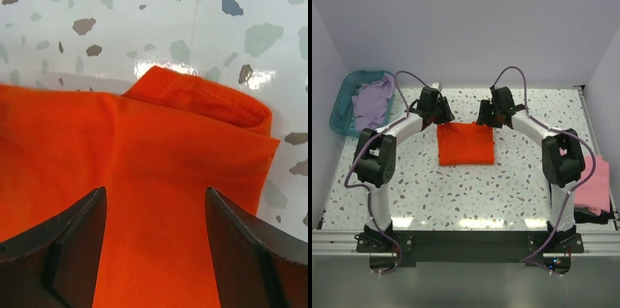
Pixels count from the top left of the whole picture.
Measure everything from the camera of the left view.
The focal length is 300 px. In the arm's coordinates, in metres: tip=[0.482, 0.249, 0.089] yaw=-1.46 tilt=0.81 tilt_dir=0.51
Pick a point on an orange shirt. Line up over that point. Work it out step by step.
Orange shirt: at (151, 155)
Going straight down, the gripper lands at: (181, 178)
Gap right in the image ≈ -0.017 m
Gap up in the image ≈ 0.015 m
Image right, in the arm's axes = (cos(yaw), sin(yaw)) = (cos(-1.46), sin(-1.46)) = (0.111, -0.994)
Image up, in the arm's axes = (-sin(yaw), cos(yaw)) = (0.994, 0.111)
Move = gap right * image right + gap up * image up = -0.017 * (0.111, -0.994) + 0.015 * (0.994, 0.111) = (0.013, 0.019) m
Target = tip + move = (0.482, 0.249) + (0.013, 0.019) = (0.495, 0.268) m
Distance to move = sqrt(0.013^2 + 0.019^2) = 0.023 m
Lined up already (within 0.02 m)? 0.023 >= 0.02, so no
